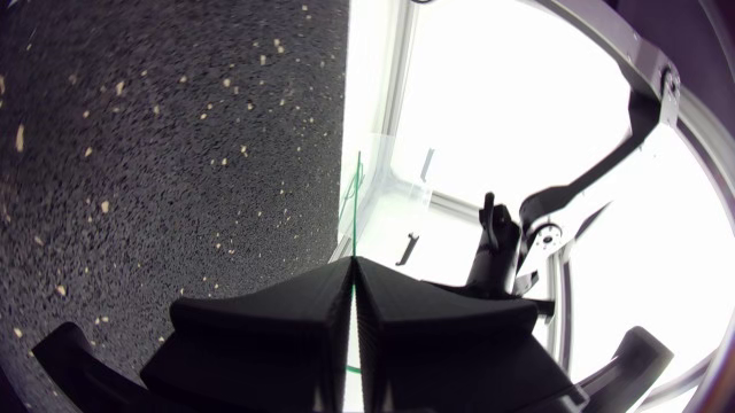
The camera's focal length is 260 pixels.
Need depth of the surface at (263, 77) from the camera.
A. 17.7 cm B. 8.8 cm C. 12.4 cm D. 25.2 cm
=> A
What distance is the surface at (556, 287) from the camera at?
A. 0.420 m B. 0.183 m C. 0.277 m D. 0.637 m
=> D
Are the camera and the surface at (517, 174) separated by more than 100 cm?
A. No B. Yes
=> A
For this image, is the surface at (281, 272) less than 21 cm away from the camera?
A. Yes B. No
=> B
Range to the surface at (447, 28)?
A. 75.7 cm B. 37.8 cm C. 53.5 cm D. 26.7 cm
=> C
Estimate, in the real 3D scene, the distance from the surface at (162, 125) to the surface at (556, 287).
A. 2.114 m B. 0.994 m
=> B
